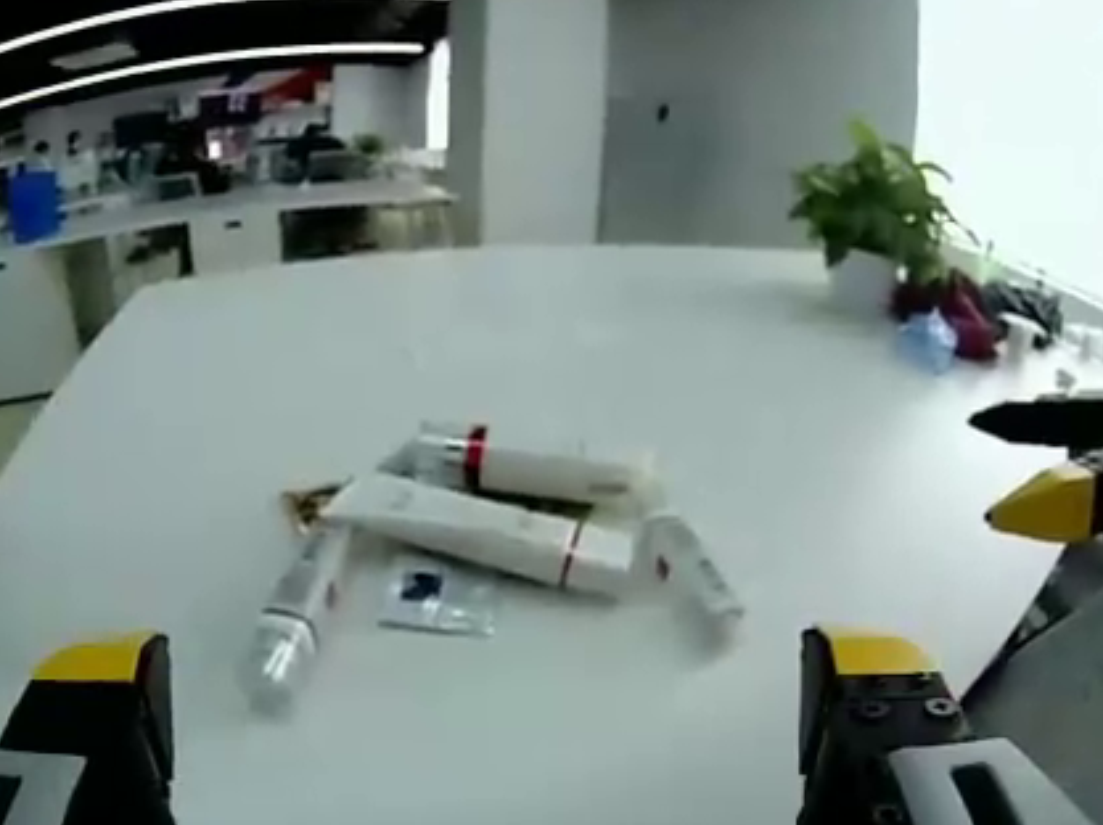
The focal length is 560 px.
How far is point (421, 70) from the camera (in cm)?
508.0
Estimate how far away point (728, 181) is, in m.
2.64
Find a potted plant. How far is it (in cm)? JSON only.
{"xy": [876, 212], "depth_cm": 74.9}
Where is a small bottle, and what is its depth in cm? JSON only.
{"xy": [305, 593], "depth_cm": 26.9}
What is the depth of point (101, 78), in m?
4.04
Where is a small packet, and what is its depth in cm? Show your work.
Pixel: (443, 596)
Opposite edges: (386, 587), (496, 603)
Size in pixels = sqrt((496 - 386)^2 + (603 - 587)^2) = 111 px
Real size: about 6.4 cm
Distance = focal length * real size / size in pixels = 560 * 6.4 / 111 = 32.3 cm
